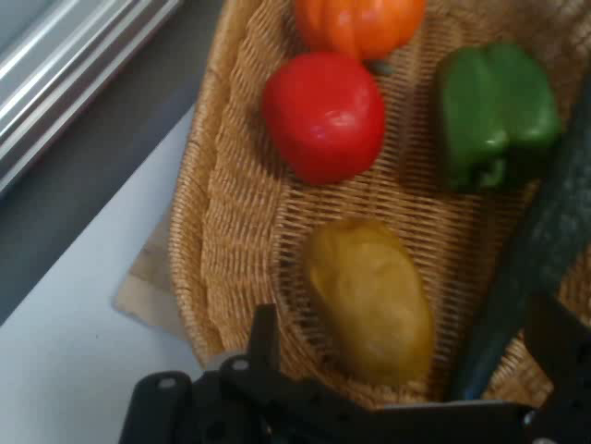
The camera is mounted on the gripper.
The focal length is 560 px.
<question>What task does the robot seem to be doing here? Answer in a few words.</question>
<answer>Picking vegetables from a basket</answer>
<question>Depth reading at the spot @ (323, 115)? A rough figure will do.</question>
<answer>31 cm</answer>
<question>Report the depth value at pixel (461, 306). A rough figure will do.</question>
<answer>33 cm</answer>
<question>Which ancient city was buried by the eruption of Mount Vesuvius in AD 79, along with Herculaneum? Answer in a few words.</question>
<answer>Pompeii</answer>
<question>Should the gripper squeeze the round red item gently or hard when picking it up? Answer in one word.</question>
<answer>Gently</answer>
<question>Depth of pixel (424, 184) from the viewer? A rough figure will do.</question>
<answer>36 cm</answer>
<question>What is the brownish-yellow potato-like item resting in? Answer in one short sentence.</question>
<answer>It is resting in a woven wicker basket.</answer>
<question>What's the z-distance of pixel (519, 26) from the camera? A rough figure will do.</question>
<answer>39 cm</answer>
